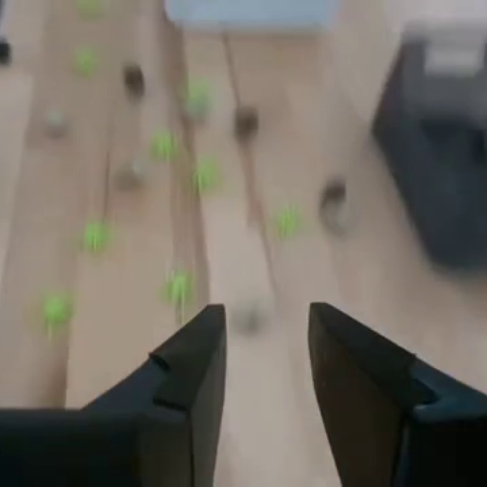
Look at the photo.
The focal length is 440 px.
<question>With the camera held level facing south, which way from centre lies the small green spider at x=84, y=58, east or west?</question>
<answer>east</answer>
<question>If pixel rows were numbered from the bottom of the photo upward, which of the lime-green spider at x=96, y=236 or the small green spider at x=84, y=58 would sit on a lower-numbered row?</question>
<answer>the lime-green spider</answer>
